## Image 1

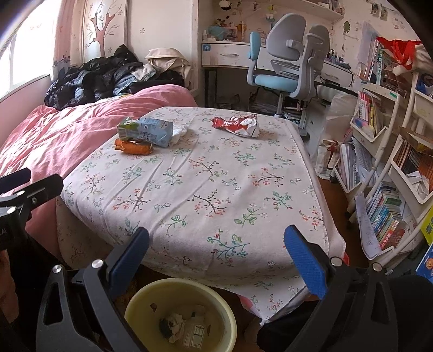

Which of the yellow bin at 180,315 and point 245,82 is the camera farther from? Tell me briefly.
Point 245,82, I'd say.
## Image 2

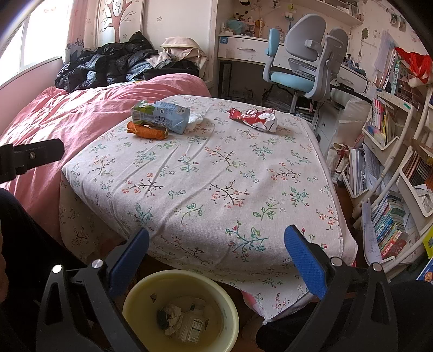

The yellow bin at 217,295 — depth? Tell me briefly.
28.1 cm from the camera.
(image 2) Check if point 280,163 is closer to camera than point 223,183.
no
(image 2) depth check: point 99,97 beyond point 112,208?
yes
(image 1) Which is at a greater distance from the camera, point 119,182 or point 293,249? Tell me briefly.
That would be point 119,182.
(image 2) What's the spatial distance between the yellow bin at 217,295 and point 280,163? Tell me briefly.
28.2 cm or so.
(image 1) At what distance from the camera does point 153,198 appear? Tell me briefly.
Close to 22.3 cm.
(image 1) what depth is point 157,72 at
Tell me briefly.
It's about 87.5 cm away.
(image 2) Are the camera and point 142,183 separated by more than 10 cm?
yes
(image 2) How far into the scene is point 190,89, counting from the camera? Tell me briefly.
Depth: 66.9 cm.
